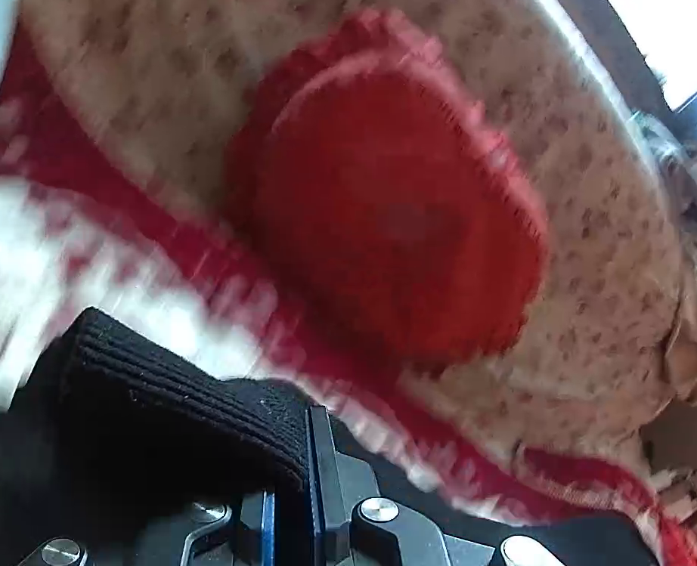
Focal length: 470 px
Prompt: From this vantage point, how far off is the spot at pixel 611,347, in centimeters? Round it.
Response: 84cm

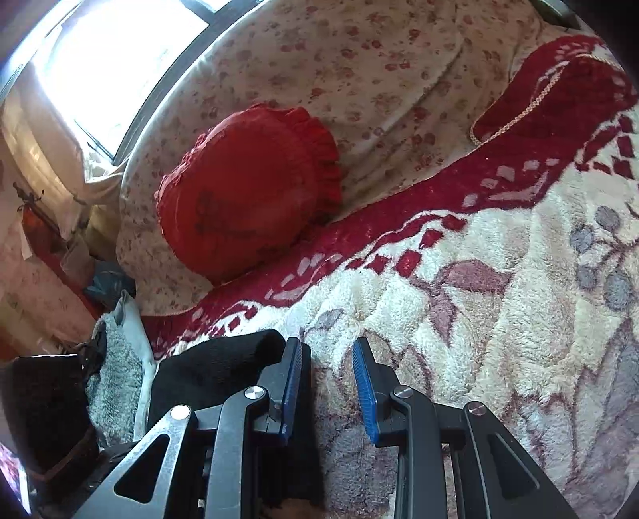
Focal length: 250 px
Prompt: From this vantage point, how far off is the spot at pixel 228,127, in centimeters? Round it.
Response: 33cm

